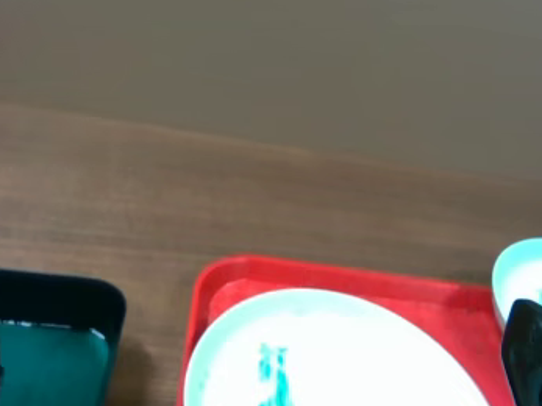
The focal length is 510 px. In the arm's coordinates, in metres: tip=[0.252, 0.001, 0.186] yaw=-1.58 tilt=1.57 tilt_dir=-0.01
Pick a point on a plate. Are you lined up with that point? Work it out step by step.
Plate: pixel (311, 361)
Where the gripper would land if lowered straight down: below the picture
Gap right in the picture ≈ 0.075 m
Gap up in the picture ≈ 0.172 m
Picture right, in the arm's axes = (cos(yaw), sin(yaw)) = (cos(-1.58), sin(-1.58)) = (-0.009, -1.000)
Picture up, in the arm's axes = (-sin(yaw), cos(yaw)) = (1.000, -0.009)
Move = gap right * picture right + gap up * picture up = 0.075 * (-0.009, -1.000) + 0.172 * (1.000, -0.009) = (0.171, -0.077) m
New position = tip + move = (0.252, 0.001) + (0.171, -0.077) = (0.423, -0.076) m
Length of the move = sqrt(0.171^2 + (-0.077)^2) = 0.188 m
Lined up (within 0.02 m)? 0.188 >= 0.02, so no
